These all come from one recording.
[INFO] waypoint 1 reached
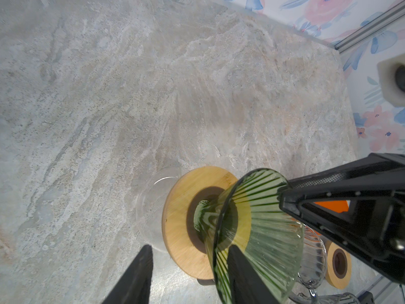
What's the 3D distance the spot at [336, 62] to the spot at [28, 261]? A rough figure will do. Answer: Roughly 920 millimetres.
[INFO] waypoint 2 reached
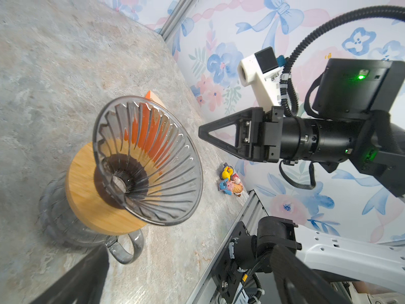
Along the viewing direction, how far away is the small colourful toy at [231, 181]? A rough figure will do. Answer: That's 525 millimetres.
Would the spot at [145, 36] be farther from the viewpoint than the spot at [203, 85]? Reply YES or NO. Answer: NO
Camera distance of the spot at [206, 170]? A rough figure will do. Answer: The camera is 510 millimetres from the spot at [206, 170].
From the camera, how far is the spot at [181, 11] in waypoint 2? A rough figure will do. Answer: The camera is 690 millimetres from the spot at [181, 11] in waypoint 2.
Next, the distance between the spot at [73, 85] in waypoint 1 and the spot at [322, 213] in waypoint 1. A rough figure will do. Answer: Straight line: 330 millimetres.
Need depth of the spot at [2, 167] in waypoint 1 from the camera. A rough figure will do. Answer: That's 185 millimetres.
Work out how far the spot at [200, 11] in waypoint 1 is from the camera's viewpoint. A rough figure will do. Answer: Looks like 376 millimetres.
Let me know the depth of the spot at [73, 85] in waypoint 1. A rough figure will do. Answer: That's 235 millimetres.
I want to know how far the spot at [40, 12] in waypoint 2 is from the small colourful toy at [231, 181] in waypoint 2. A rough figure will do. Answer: Estimated: 570 millimetres.
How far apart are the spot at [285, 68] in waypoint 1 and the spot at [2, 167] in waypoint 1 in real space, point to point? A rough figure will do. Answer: Around 605 millimetres, point to point.
